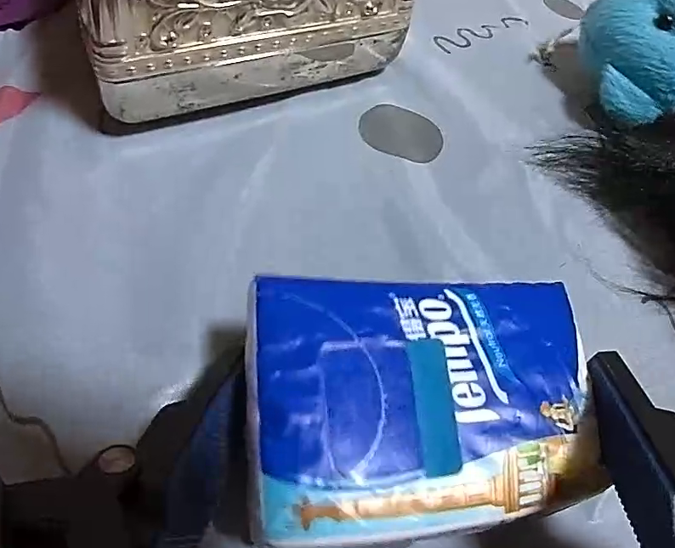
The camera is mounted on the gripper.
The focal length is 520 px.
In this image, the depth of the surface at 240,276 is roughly 14 centimeters.
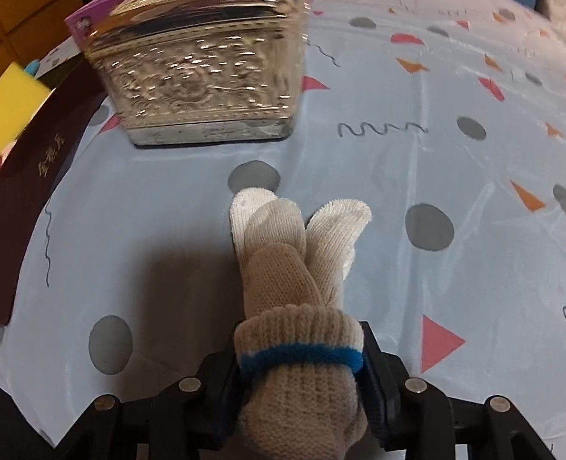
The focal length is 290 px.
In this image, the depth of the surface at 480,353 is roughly 11 centimeters.
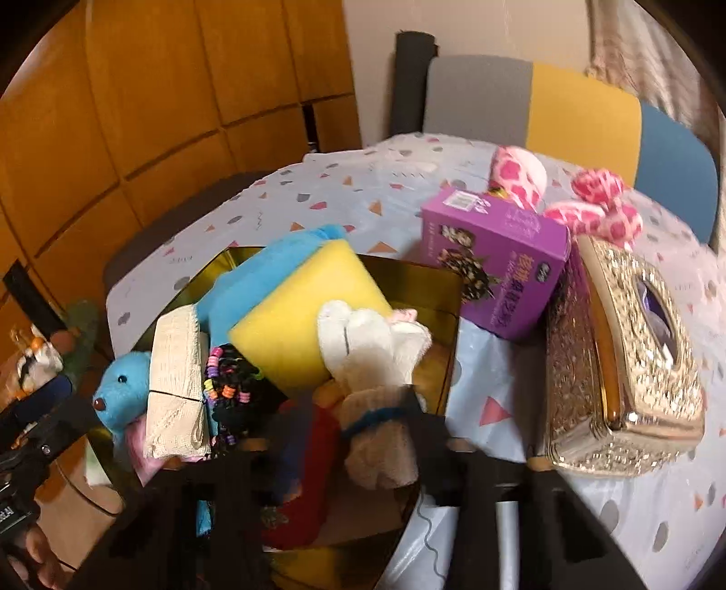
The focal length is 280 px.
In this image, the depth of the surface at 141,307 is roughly 35 centimeters.
